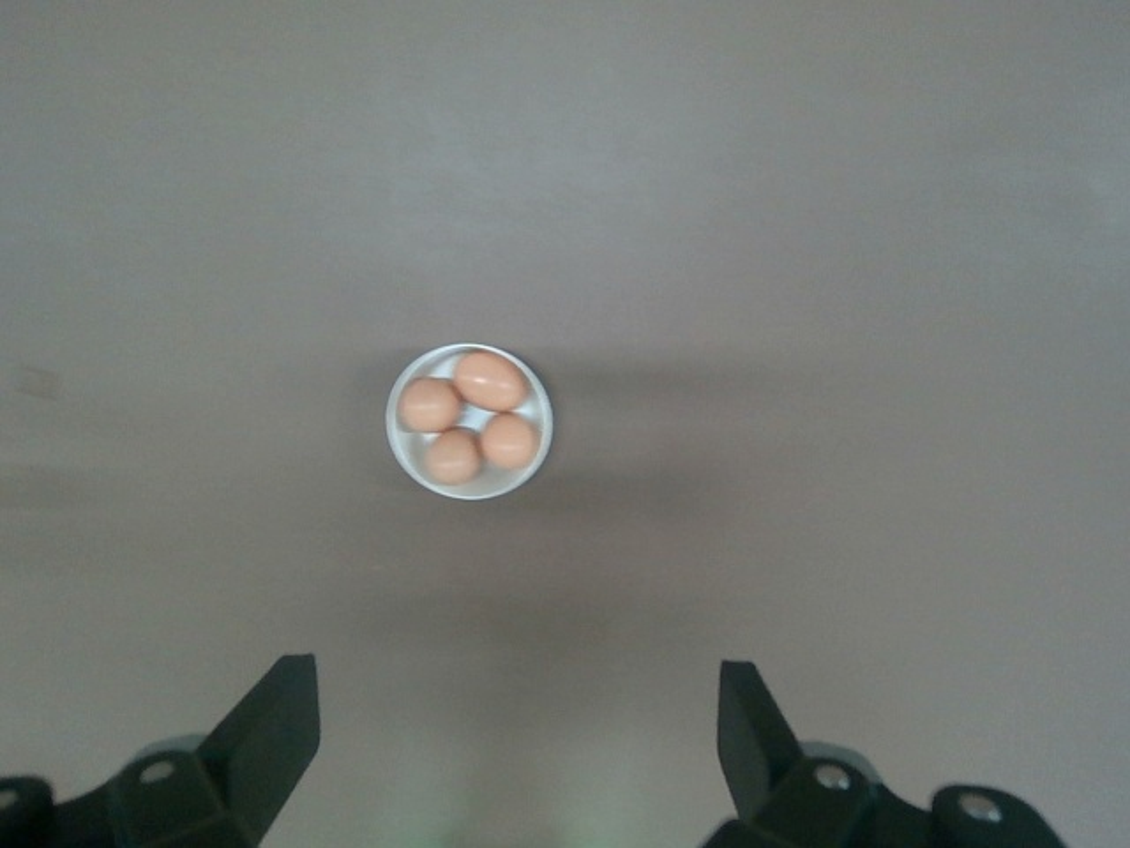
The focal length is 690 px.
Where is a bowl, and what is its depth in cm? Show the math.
Position in the image: (405, 447)
Opposite edges: (385, 422), (553, 422)
Apparent size = 553 - 385 = 168 px
Real size ≈ 12.5 cm
Depth = focal length × real size / apparent size = 690 × 12.5 / 168 = 51.3 cm
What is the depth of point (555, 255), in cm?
52.5
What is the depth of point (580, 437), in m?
0.561
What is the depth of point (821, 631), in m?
0.614
